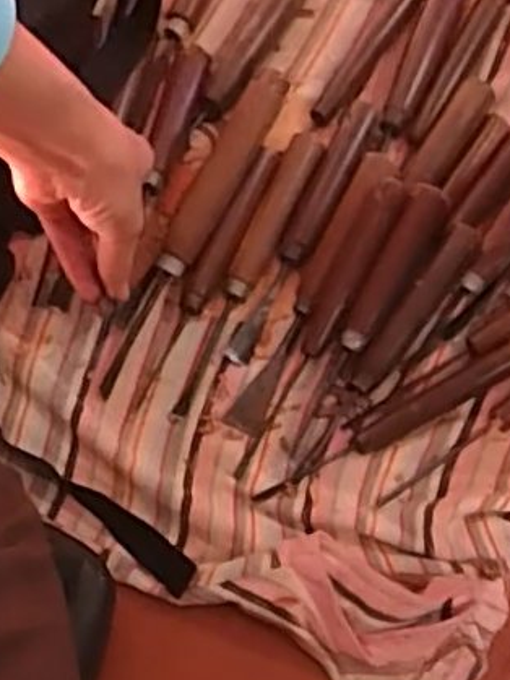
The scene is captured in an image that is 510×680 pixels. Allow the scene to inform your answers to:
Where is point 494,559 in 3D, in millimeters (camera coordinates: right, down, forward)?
(132, 120, 511)

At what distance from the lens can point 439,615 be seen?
0.486 meters

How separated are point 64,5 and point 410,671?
0.426 metres

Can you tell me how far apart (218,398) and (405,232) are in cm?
14.2

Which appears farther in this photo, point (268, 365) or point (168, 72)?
point (168, 72)

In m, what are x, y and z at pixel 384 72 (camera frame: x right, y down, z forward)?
(0.080, -0.163, 0.622)

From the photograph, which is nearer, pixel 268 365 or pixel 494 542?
pixel 494 542

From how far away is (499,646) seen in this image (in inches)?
20.11

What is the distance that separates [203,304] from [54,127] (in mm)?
163

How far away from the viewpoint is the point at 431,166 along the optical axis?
58.7 centimetres

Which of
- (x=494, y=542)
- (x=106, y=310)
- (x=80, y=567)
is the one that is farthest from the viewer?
(x=106, y=310)

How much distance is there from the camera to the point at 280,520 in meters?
0.522

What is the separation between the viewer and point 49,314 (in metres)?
0.566

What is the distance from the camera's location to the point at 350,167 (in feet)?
1.923

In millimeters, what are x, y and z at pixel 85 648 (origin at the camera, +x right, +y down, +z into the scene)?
(-82, 148, 443)

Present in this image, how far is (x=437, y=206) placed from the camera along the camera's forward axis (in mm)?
563

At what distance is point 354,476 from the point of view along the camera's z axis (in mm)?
534

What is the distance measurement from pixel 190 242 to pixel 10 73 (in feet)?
0.574

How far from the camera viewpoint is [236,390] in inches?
21.76

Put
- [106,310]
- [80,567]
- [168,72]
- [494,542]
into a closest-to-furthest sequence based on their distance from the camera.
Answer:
[80,567] < [494,542] < [106,310] < [168,72]

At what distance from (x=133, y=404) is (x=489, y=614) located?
0.231 m

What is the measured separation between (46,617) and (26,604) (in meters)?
0.013
